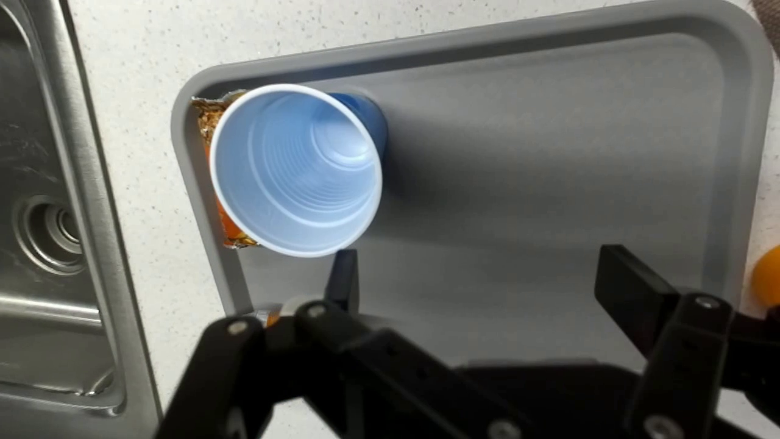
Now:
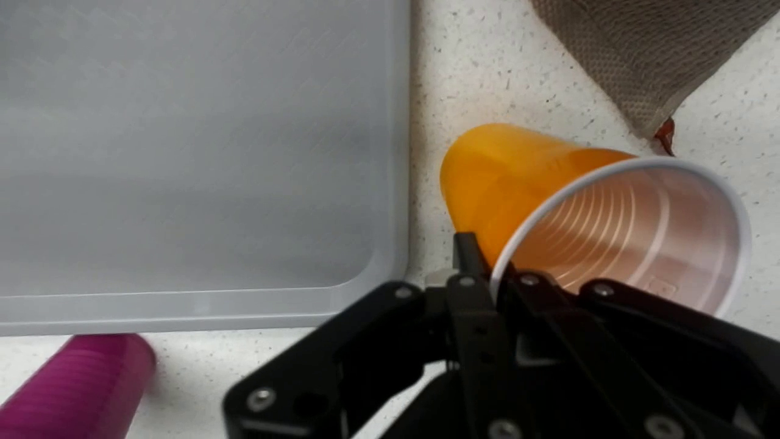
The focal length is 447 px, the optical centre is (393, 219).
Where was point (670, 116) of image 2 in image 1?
out of view
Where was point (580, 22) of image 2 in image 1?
out of view
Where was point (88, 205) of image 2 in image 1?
[478, 330]
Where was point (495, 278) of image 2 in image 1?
on the gripper
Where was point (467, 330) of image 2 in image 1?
on the gripper
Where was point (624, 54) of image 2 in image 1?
out of view
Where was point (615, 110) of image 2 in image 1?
out of view
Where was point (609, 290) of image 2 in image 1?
on the gripper
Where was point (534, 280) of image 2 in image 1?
on the gripper
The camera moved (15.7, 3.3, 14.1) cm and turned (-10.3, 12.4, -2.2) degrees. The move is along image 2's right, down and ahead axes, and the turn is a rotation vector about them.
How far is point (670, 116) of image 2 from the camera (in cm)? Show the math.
Same point in image 1: out of view, so can't triangulate
Depth by eye ≈ 22.7 cm
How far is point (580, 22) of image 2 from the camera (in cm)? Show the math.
Same point in image 1: out of view, so can't triangulate
Depth by eye ≈ 20.3 cm
